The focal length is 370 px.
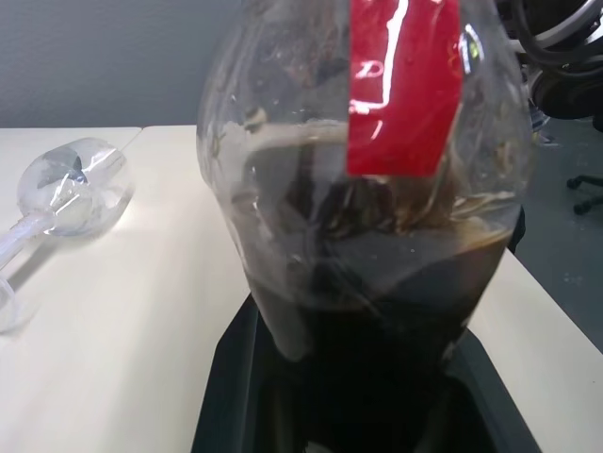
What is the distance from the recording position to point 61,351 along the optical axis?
8.24 inches

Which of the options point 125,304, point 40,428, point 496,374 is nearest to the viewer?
point 496,374

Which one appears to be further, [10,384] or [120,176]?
[120,176]

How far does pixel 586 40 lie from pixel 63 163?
363 mm

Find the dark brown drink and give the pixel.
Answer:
(377,359)

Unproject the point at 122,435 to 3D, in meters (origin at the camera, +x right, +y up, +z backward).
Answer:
(-0.084, -0.098, -0.173)

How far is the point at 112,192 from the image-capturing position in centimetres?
29.5

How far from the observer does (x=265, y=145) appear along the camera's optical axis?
0.368 feet

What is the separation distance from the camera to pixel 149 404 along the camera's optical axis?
7.27 inches

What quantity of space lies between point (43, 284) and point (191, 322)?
117mm

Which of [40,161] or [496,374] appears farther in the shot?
[40,161]

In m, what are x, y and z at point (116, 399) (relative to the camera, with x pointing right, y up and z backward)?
(-0.094, -0.088, -0.187)

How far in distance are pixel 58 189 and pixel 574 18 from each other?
0.360 metres

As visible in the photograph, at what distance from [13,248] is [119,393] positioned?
0.129m

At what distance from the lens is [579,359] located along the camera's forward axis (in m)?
0.203

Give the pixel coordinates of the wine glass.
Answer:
(76,193)

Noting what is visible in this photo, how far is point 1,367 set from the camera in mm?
201

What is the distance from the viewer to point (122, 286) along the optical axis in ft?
0.813

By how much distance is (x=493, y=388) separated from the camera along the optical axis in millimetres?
63
